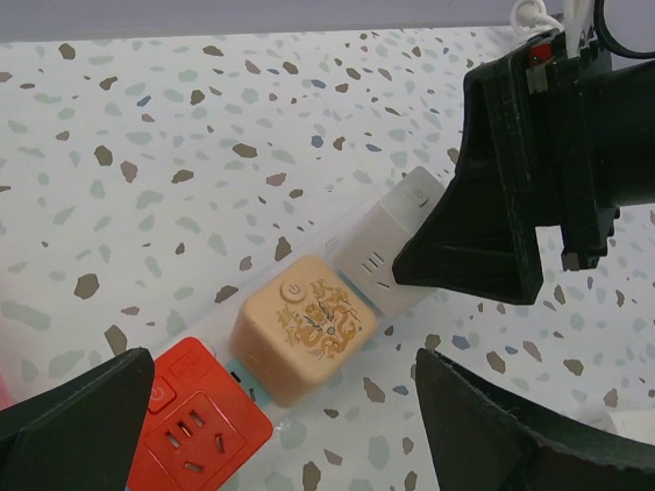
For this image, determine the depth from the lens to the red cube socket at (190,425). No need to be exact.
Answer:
19 centimetres.
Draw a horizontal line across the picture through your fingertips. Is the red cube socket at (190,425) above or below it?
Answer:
Below.
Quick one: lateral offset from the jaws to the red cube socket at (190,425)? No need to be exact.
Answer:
4 centimetres left.
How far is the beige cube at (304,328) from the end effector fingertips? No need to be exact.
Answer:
8 centimetres.
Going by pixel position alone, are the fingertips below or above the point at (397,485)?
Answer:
Above.
